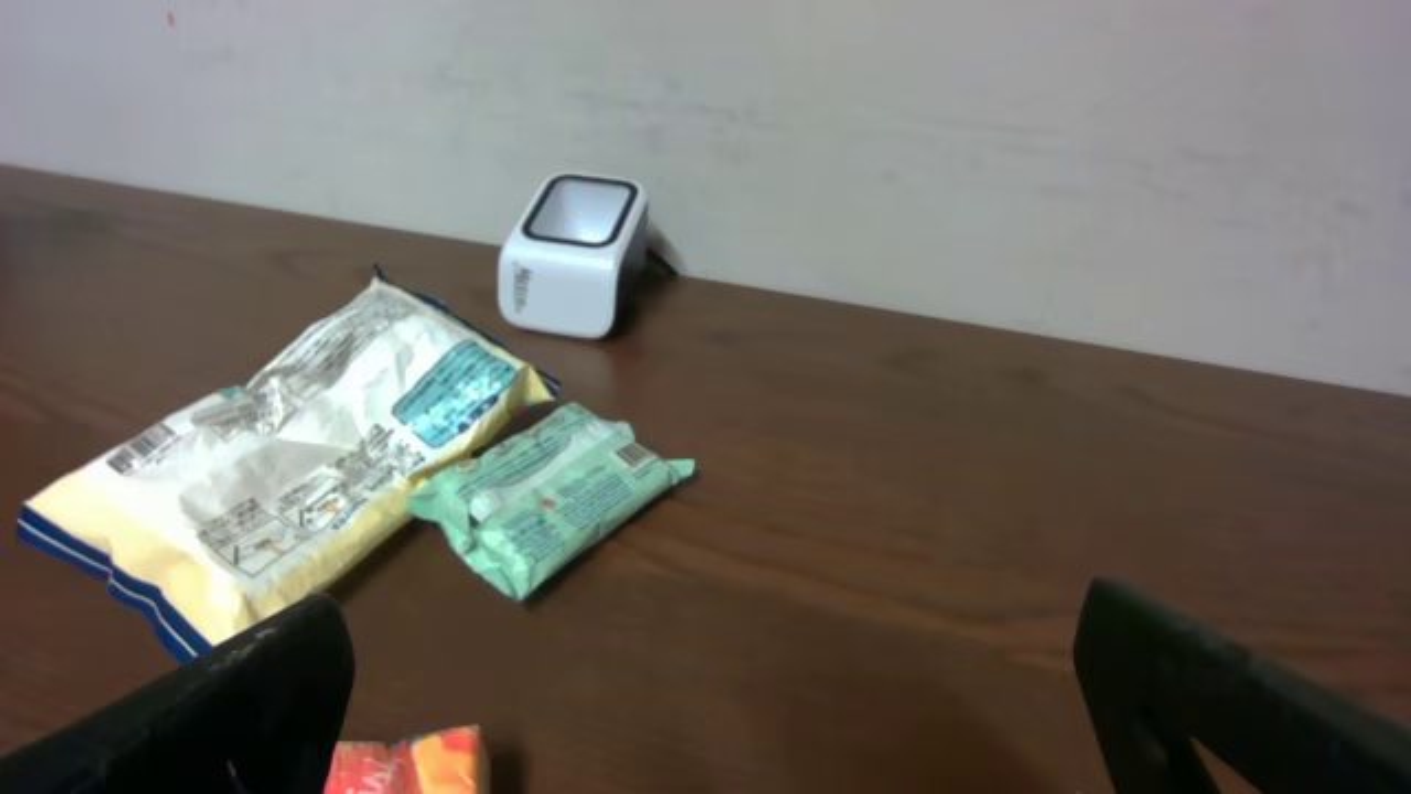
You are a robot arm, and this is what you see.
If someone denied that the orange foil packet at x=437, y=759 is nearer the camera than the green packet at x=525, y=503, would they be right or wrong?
Wrong.
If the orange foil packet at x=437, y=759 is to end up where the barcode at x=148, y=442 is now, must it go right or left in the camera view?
Left.
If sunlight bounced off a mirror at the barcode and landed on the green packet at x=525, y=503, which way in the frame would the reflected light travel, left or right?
Right.
